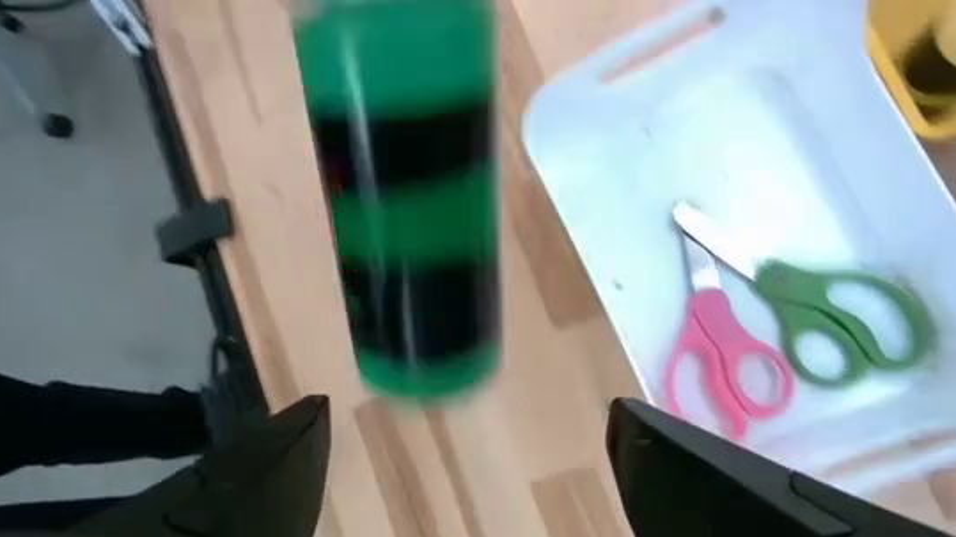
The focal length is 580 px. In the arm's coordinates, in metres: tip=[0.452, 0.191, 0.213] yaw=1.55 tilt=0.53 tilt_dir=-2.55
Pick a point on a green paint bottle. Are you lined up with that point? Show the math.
Green paint bottle: at (394, 54)
Going straight down, the gripper lands at: (566, 382)
Gap right in the picture ≈ -0.004 m
Gap up in the picture ≈ 0.057 m
Picture right, in the arm's axes = (cos(yaw), sin(yaw)) = (cos(1.55), sin(1.55)) = (0.021, 1.000)
Picture up, in the arm's axes = (-sin(yaw), cos(yaw)) = (-1.000, 0.021)
Move = gap right · picture right + gap up · picture up = -0.004 · (0.021, 1.000) + 0.057 · (-1.000, 0.021) = (-0.057, -0.003) m
Target = tip + move = (0.452, 0.191) + (-0.057, -0.003) = (0.395, 0.188) m
Distance to move = √((-0.057)² + (-0.003)²) = 0.057 m
Lined up (within 0.02 m)? 0.057 ≥ 0.02, so no
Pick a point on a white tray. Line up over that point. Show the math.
White tray: at (749, 126)
Going straight down, the gripper lands at: (566, 382)
Gap right in the picture ≈ 0.093 m
Gap up in the picture ≈ 0.131 m
Picture right, in the arm's axes = (cos(yaw), sin(yaw)) = (cos(1.55), sin(1.55)) = (0.021, 1.000)
Picture up, in the arm's axes = (-sin(yaw), cos(yaw)) = (-1.000, 0.021)
Move = gap right · picture right + gap up · picture up = 0.093 · (0.021, 1.000) + 0.131 · (-1.000, 0.021) = (-0.129, 0.096) m
Target = tip + move = (0.452, 0.191) + (-0.129, 0.096) = (0.323, 0.287) m
Distance to move = √((-0.129)² + 0.096²) = 0.161 m
Already lined up (within 0.02 m)? 0.161 ≥ 0.02, so no
